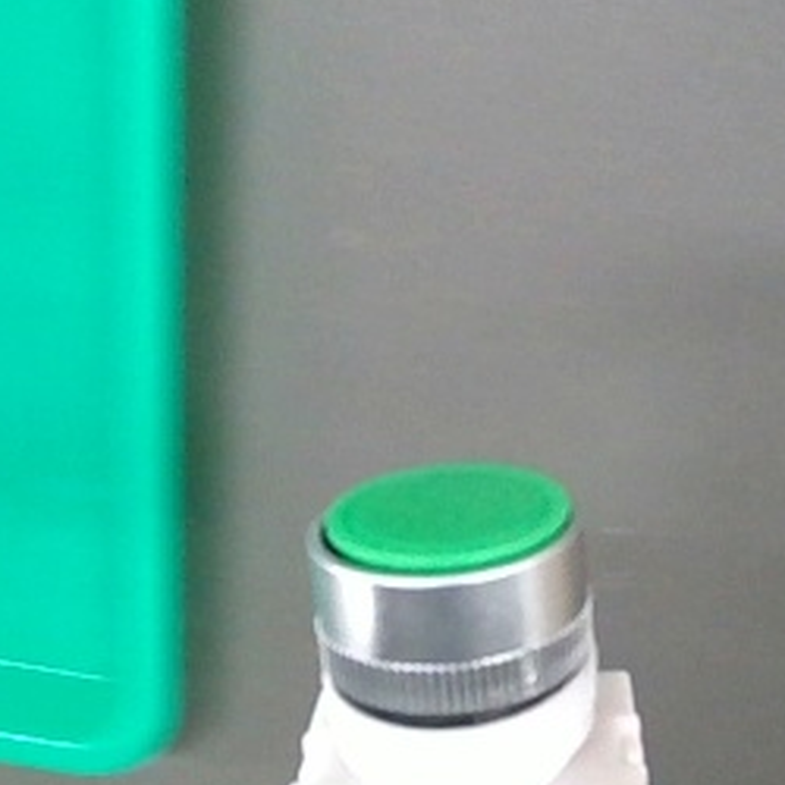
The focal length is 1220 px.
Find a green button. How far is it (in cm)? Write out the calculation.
Pixel: (425, 522)
Edge pixels: (324, 519), (569, 519)
Span in the image = 569 − 324 = 245 px
Physical span ≈ 2.4 cm
Depth = focal length × physical span / span in the image = 1220 × 2.4 / 245 = 12.0 cm
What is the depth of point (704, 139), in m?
0.364
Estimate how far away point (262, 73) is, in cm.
36.8
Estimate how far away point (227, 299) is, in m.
0.397
